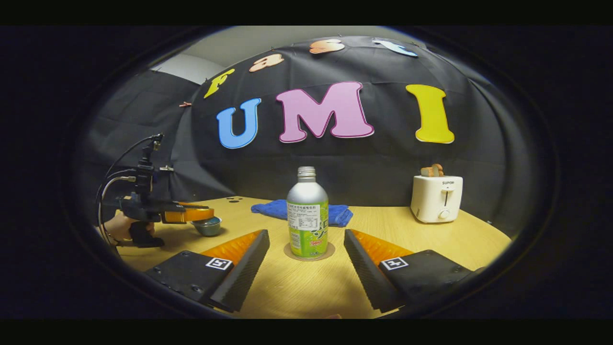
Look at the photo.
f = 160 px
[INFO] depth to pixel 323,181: 59 centimeters
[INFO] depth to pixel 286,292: 15 centimeters
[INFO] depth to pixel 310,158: 59 centimeters
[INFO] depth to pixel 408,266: 6 centimeters
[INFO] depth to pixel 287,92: 56 centimeters
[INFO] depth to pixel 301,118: 56 centimeters
